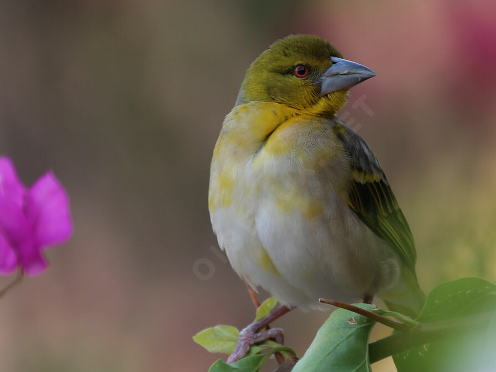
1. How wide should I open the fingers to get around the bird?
Roughly 0.056 meters
